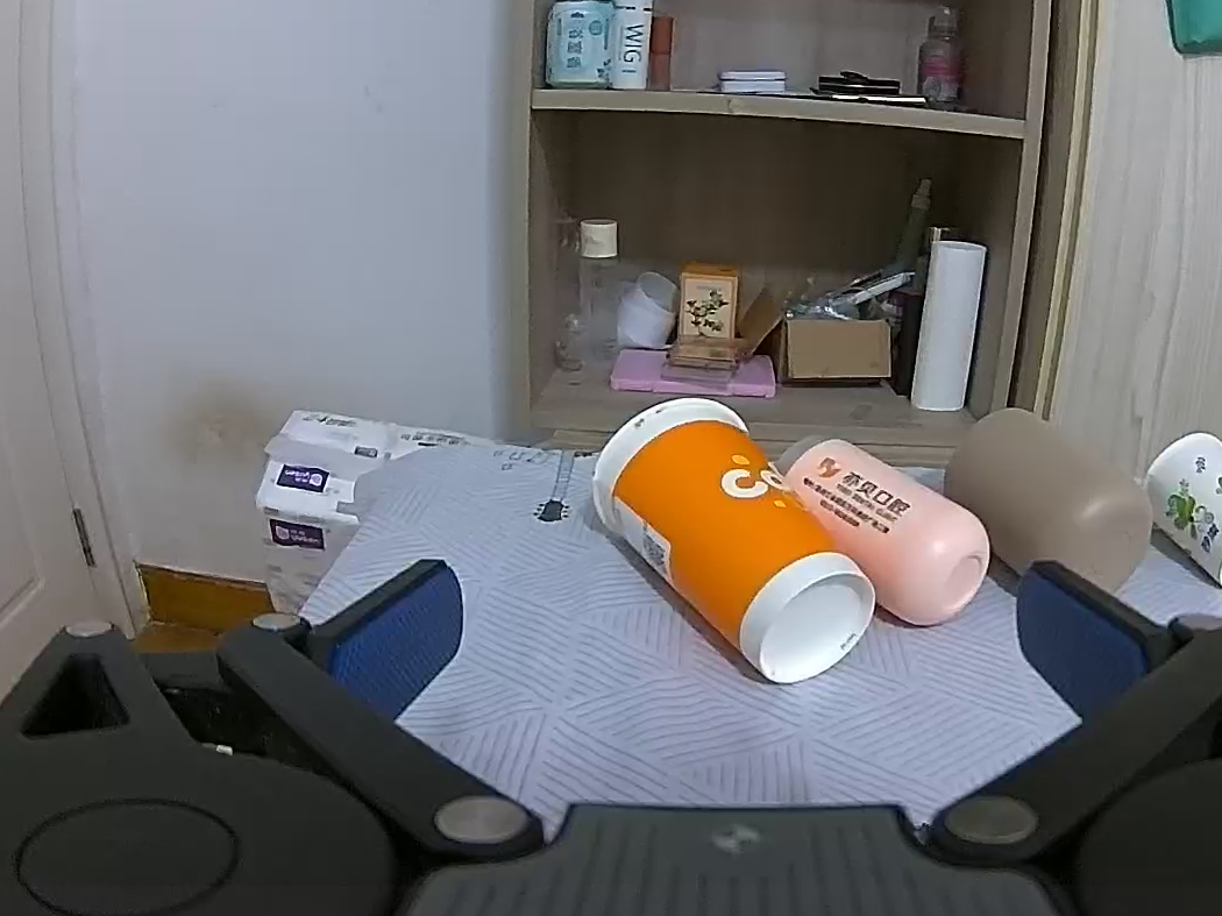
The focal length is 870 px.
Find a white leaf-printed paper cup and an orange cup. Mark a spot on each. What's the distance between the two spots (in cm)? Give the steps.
White leaf-printed paper cup: pixel (1207, 501), depth ~ 43.7 cm
Orange cup: pixel (683, 484), depth ~ 39.1 cm
Offset across the image ~ 29.3 cm
Depth offset = 43.7 - 39.1 = 4.6 cm
Straight-line distance = sqrt(offset across the image**2 + depth offset**2) = sqrt(29.3**2 + 4.6**2) = 29.7 cm
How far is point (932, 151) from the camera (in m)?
1.022
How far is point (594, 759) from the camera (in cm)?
30.2
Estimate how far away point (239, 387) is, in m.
1.205
